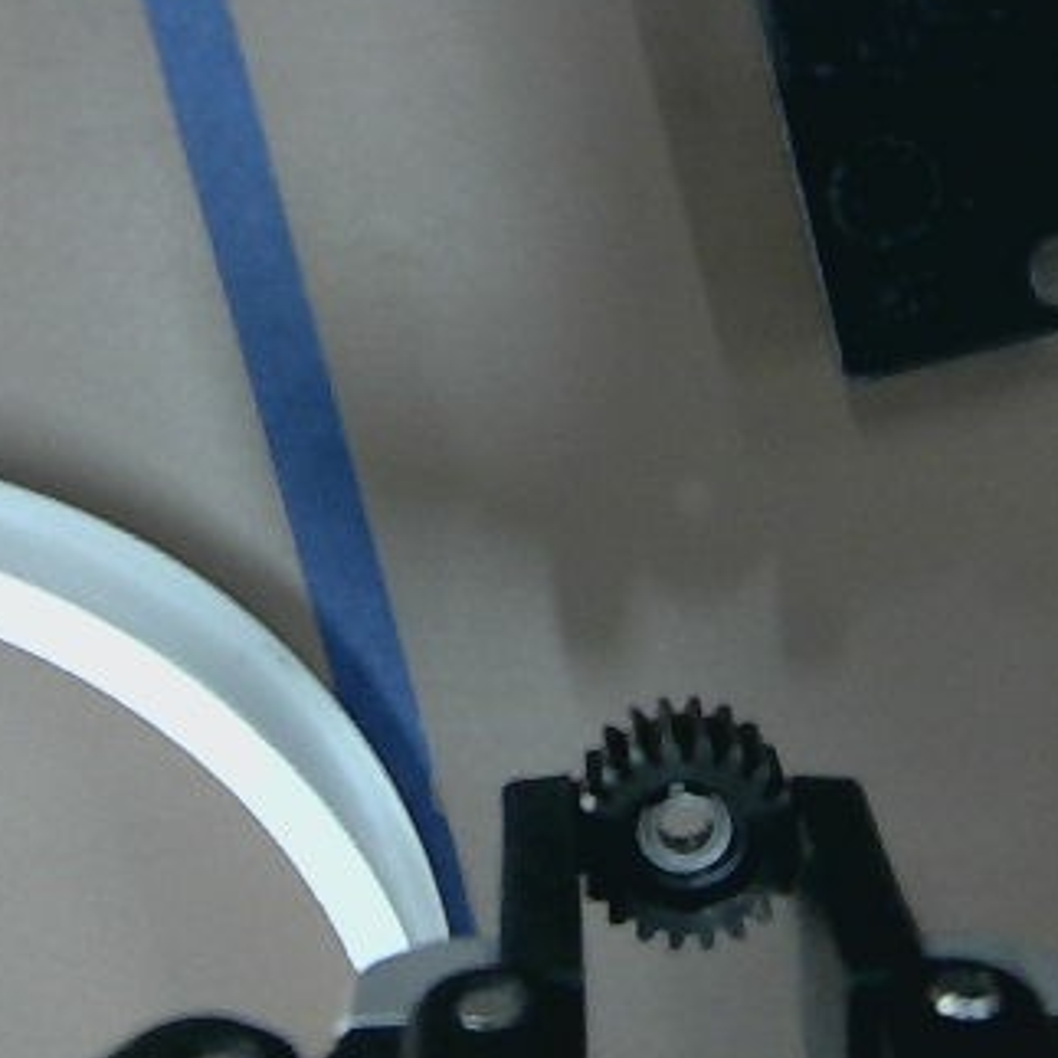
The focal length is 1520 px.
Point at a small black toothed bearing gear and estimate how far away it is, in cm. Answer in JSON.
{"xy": [689, 813], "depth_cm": 14.8}
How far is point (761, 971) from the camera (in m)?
0.123
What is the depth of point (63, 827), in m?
0.204
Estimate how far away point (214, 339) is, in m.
0.191
